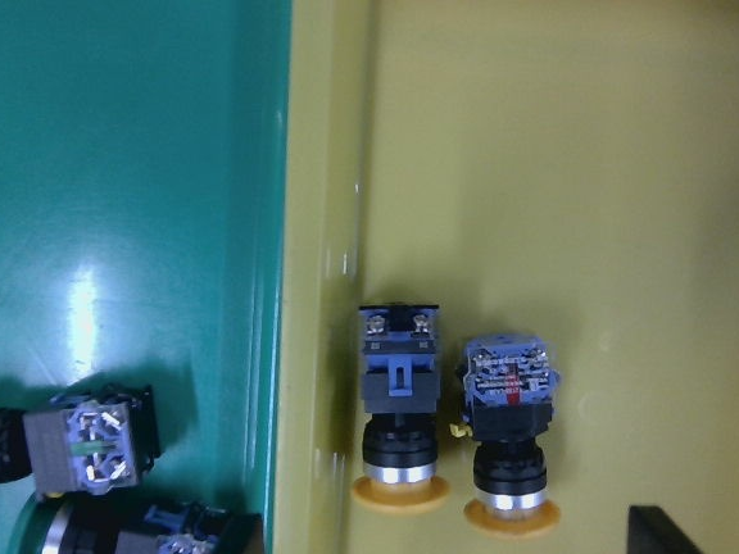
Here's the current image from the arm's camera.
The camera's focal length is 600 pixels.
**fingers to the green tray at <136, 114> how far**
18.7 cm

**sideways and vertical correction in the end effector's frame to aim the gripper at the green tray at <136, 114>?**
11.3 cm to the left and 12.4 cm up

